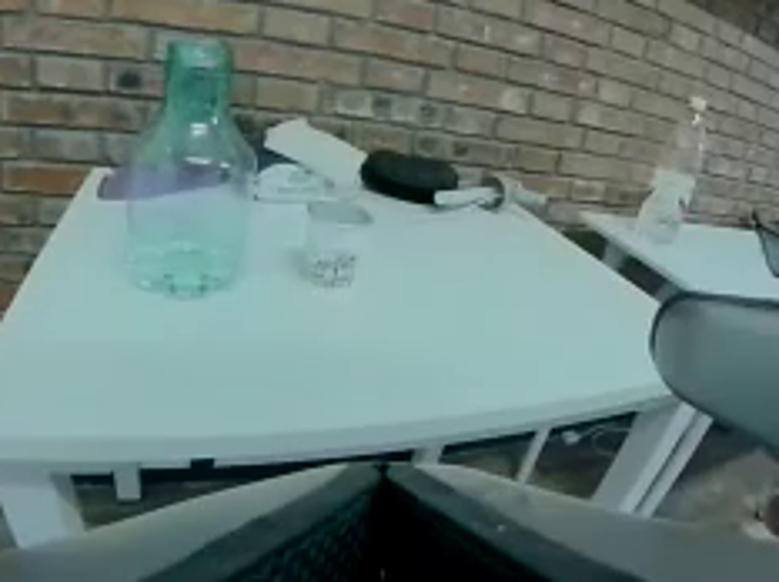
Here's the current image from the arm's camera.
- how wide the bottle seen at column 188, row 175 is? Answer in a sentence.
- That'd be about 11.7 centimeters.
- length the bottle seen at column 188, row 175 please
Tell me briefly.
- 23.8 centimeters or so.
